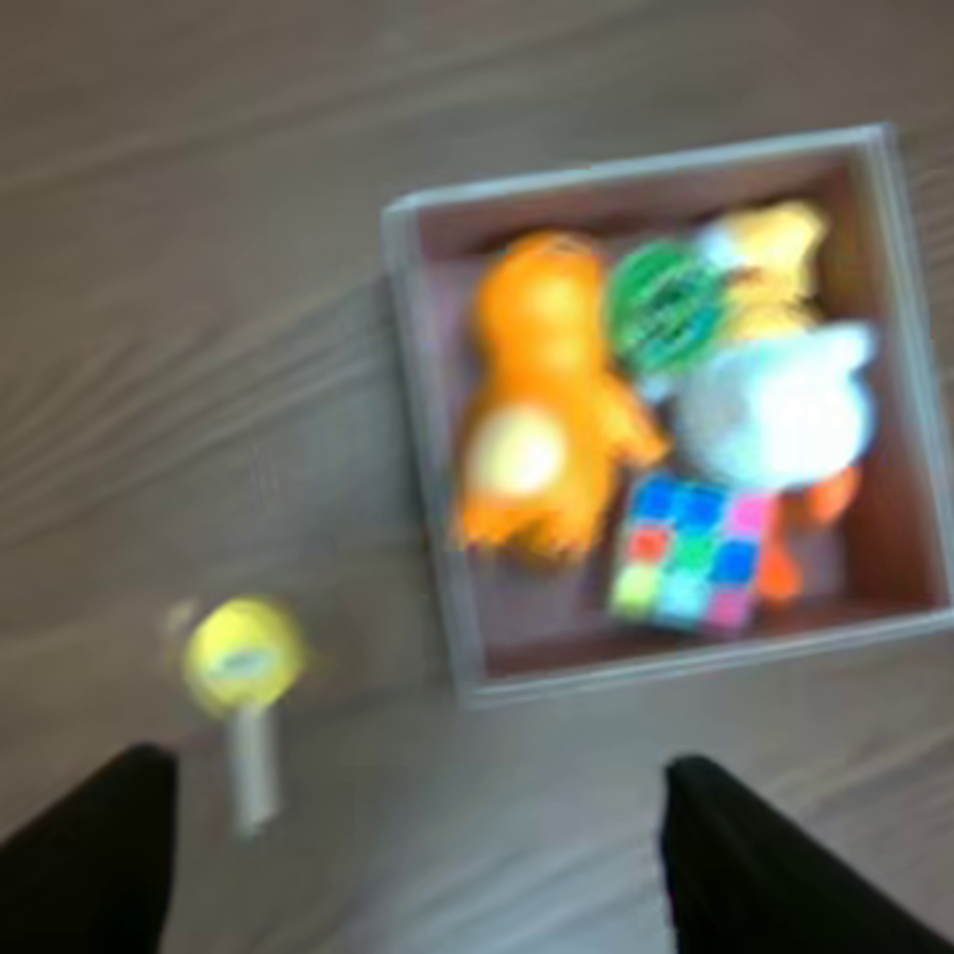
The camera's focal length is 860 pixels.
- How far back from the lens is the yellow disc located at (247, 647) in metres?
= 0.399
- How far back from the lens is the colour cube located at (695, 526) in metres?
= 0.356
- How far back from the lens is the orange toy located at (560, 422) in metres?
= 0.350
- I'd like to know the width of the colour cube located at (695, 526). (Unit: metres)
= 0.058
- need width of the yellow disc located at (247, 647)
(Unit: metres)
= 0.053
